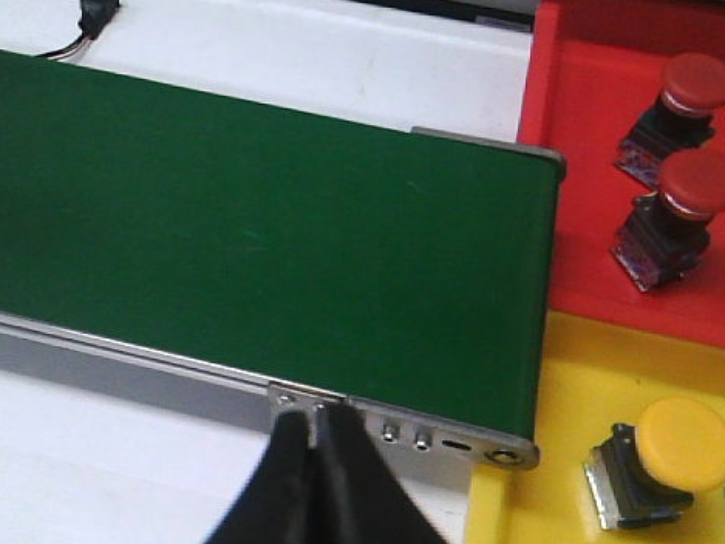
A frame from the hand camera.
Q1. Judging by the camera image, is 'the gripper is not to the right of the yellow button near (x=685, y=444)' true or false?
A1. true

Q2. Would packing the red button near (x=699, y=178) away shrink the tally of items right of the gripper in the camera's view?
A2. yes

